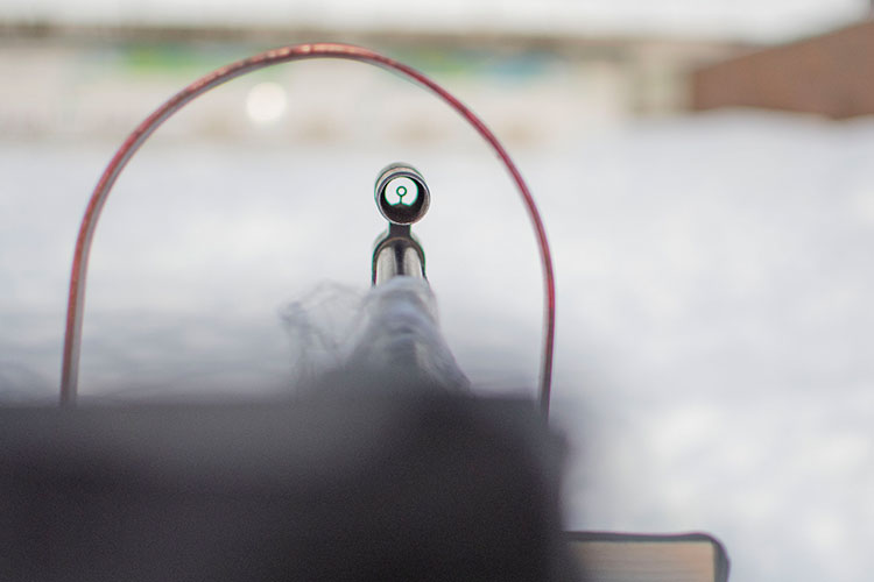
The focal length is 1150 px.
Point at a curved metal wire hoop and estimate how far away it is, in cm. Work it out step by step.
Pixel: (239, 71)
Edges: (85, 211), (519, 176)
Size in pixels = sqrt((519 - 85)^2 + (211 - 176)^2) = 435 px
True size ≈ 15.5 cm
Distance from the camera = focal length * true size / size in pixels = 1150 * 15.5 / 435 = 41.0 cm
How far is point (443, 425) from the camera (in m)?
0.34
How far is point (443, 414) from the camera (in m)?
0.34
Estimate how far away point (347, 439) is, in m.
0.34
